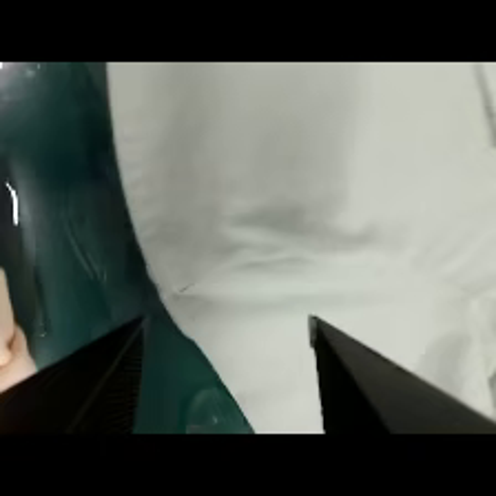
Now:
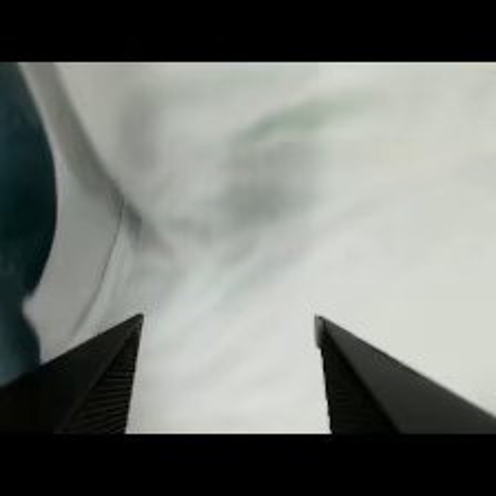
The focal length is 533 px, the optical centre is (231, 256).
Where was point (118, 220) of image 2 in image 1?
moved
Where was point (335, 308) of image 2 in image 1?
[409, 219]
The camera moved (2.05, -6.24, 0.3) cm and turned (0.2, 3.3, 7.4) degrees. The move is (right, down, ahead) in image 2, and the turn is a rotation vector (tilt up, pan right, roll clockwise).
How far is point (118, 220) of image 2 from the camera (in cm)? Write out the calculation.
Match in image 1: it moved, so can't triangulate
Depth by eye ~ 23.7 cm
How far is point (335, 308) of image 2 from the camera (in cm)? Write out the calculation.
Match in image 1: (409, 219)
Lens distortion: small
Without the rotation = (409, 219) rotated by (-0.2, -3.3, -7.4) degrees = (370, 201)
Parallax in y = 201 - 308 = -107 px
Pixels from centre = 201 - 256 = -55 px
Depth = (focal length * move down - pixels from centre * move ahead) / parallax = (533 * (-6.24) - (-55) * 0.3) / (-107) = (-3325.92 - (-16.5)) / (-107) = -3309.42 / (-107) = 30.9 cm
